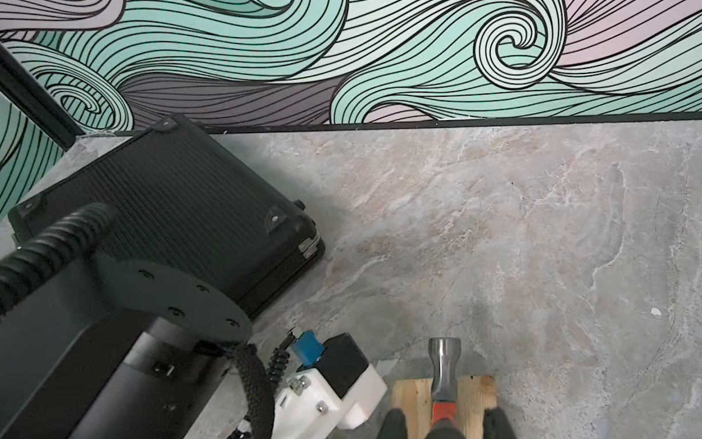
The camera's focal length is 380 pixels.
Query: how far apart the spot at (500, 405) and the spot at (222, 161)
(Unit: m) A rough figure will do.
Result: 0.39 m
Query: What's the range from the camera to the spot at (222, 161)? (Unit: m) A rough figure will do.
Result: 0.49 m
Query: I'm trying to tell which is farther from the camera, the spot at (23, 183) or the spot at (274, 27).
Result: The spot at (23, 183)
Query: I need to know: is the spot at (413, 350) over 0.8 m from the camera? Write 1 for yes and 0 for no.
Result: 0
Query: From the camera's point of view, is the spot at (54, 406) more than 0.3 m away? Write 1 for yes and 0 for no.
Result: 0
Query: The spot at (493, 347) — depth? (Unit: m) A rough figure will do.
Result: 0.33 m
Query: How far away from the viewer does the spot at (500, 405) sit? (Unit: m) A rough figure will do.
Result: 0.30 m
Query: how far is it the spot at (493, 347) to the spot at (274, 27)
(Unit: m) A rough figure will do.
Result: 0.46 m
